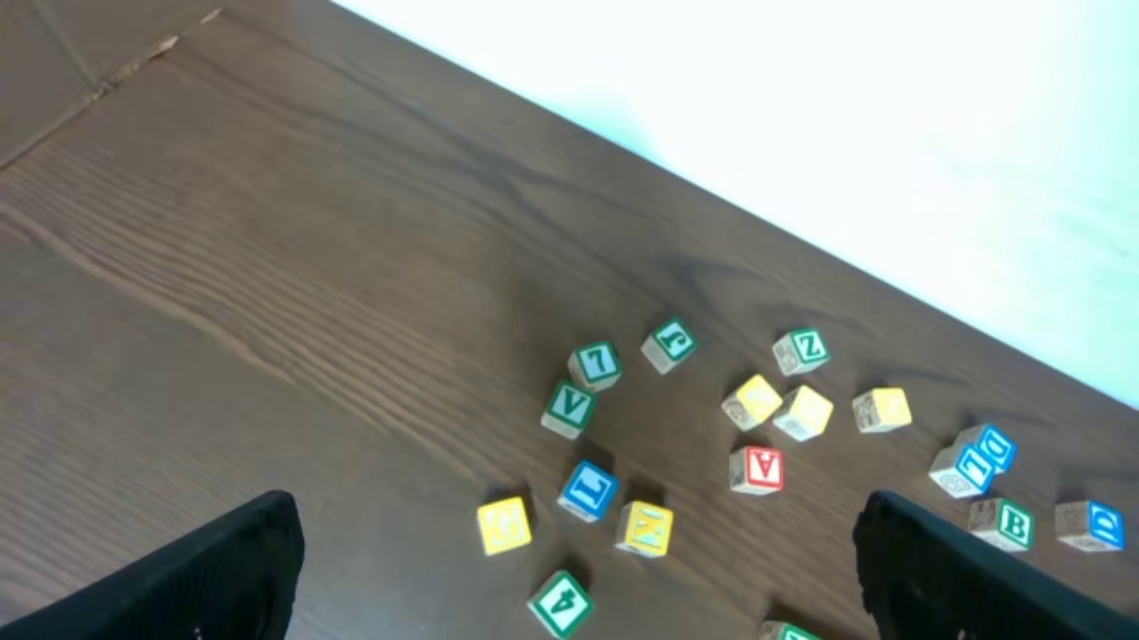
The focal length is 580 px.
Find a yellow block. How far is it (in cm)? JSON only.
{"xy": [650, 518], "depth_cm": 40.1}
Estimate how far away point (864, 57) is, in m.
0.41
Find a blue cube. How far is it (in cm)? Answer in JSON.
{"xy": [591, 488], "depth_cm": 40.2}
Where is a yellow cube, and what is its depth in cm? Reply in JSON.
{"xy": [504, 525], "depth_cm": 38.2}
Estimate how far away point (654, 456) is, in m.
0.45
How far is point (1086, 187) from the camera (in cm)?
41.7
